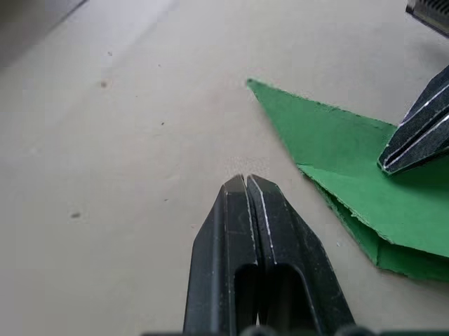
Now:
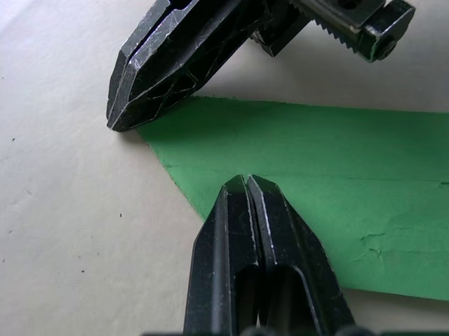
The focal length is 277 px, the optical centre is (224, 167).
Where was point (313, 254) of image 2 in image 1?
on the gripper
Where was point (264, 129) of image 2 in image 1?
[370, 144]
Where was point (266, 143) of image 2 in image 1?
[373, 157]
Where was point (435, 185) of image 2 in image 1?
out of view
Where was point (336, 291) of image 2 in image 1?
on the gripper
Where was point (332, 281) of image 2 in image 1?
on the gripper
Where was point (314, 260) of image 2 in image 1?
on the gripper
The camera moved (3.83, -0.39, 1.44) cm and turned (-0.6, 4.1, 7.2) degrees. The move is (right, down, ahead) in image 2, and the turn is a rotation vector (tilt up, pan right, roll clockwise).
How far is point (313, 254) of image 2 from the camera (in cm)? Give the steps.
Match in image 1: it moves with the camera, so can't triangulate
Estimated depth ≈ 6.3 cm
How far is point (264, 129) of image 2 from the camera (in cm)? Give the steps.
Match in image 1: (370, 144)
Lens distortion: small
Corrected for the turn = (370, 144) rotated by (0.6, -4.1, -7.2) degrees = (342, 126)
Shift in x = 342 - 264 = 78 px
Pixels from centre = 342 - 224 = 118 px
Depth = (focal length * move right - pixels from centre * move ahead) / shift = (277 * 3.83 - 118 * 1.44) / 78 = (1060.91 - 169.92) / 78 = 890.99 / 78 = 11.4 cm
